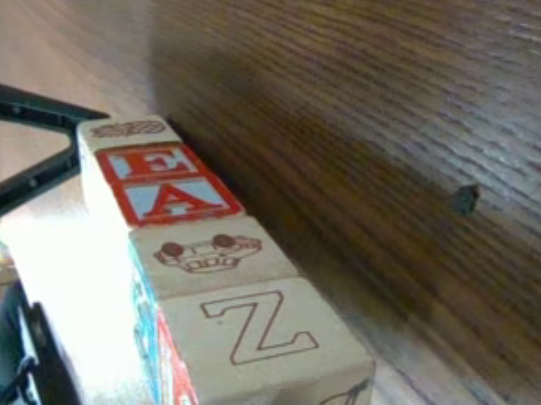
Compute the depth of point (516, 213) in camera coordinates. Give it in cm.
9 cm
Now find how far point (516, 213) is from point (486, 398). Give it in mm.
34 mm
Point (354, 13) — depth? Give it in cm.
12 cm
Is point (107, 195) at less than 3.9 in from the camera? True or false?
false
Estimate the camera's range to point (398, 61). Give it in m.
0.11 m
